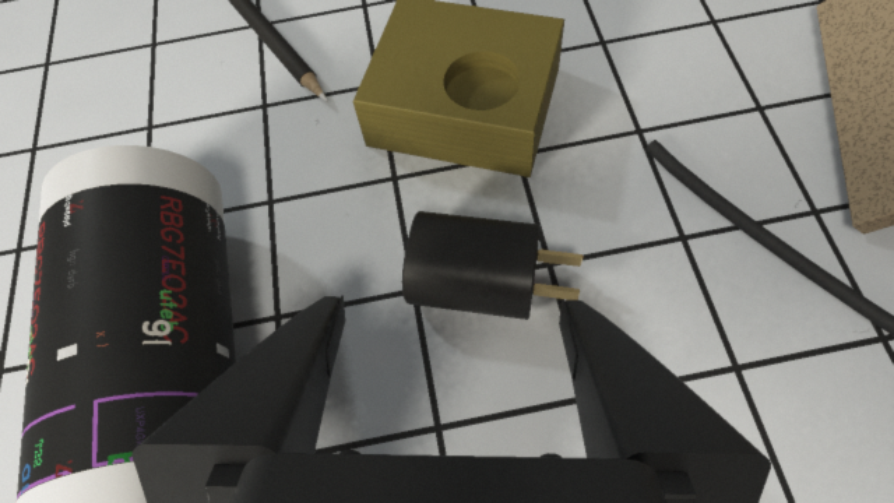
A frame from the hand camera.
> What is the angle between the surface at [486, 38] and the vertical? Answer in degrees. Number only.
90
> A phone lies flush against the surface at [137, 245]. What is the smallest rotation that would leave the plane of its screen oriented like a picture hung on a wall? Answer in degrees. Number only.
63
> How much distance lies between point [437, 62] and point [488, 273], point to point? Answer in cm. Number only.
9
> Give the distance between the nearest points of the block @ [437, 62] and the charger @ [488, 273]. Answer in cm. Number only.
3
